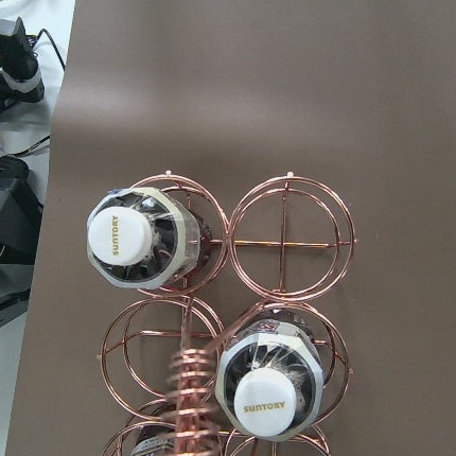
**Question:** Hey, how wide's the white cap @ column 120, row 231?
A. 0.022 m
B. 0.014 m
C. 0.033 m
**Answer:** C

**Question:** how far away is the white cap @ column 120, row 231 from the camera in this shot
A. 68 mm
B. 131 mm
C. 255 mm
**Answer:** C

